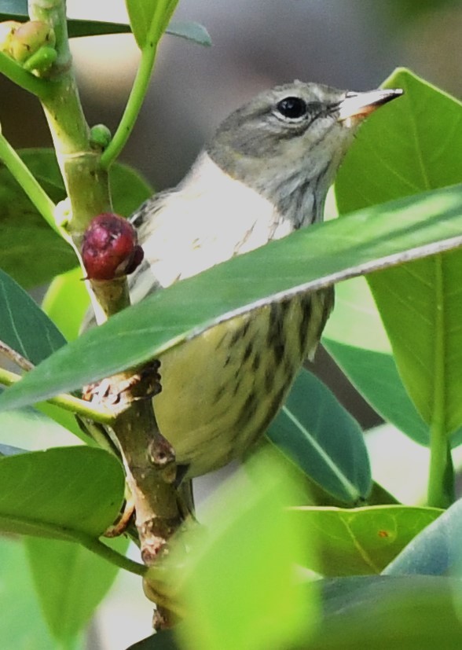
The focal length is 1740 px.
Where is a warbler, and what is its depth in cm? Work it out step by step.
Position in the image: (224, 225)
Endpoints: (189, 477), (296, 81)
Apparent size = √((296 - 189)² + (477 - 81)²) = 410 px
Real size ≈ 7.6 cm
Distance from the camera = focal length × real size / apparent size = 1740 × 7.6 / 410 = 32.3 cm
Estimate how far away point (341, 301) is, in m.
0.300
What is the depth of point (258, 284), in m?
0.191
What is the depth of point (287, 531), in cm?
16.1
